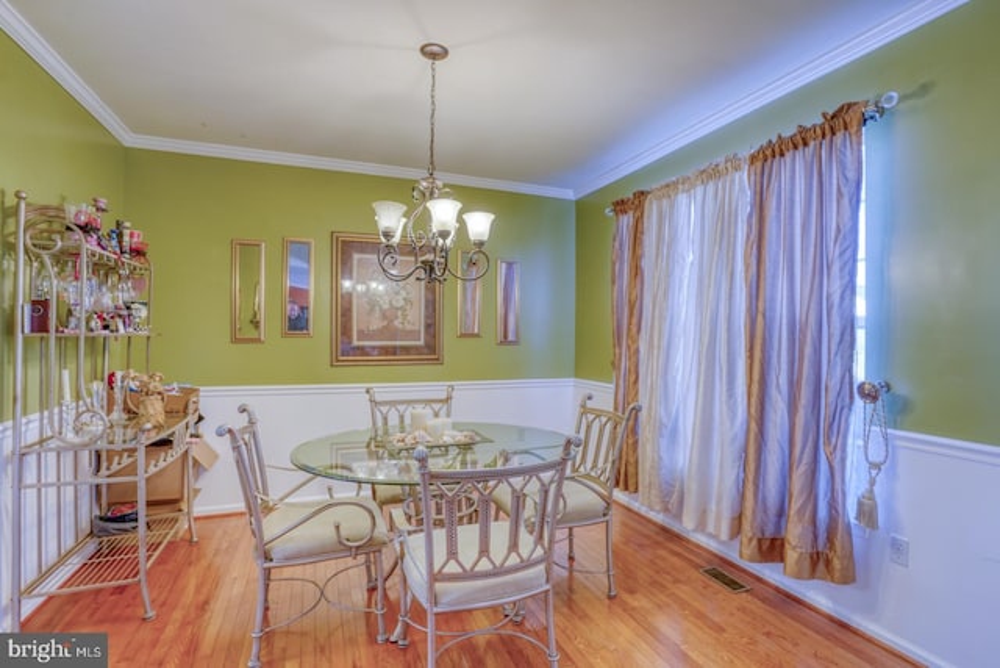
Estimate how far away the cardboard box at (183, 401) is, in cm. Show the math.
Endpoints: (164, 399), (199, 399)
Physical size ~ 21.1 cm
Size in pixels = 199 - 164 = 35 px
Focal length ~ 500 px
Distance from the camera = focal length * physical size / size in pixels = 500 * 21.1 / 35 = 301.4 cm
